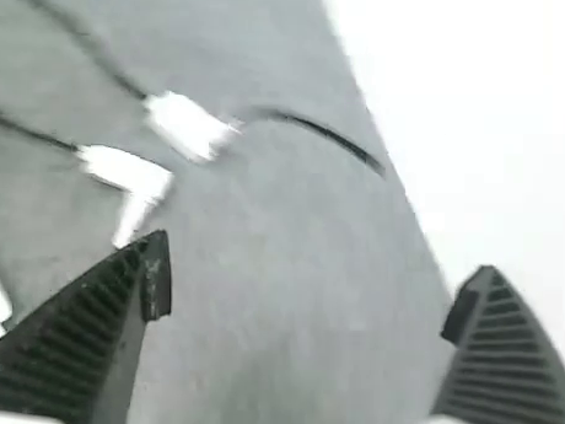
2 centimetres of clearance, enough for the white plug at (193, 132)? Nope
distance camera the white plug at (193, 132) About 16.0 inches
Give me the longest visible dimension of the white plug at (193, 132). About 2.6 inches
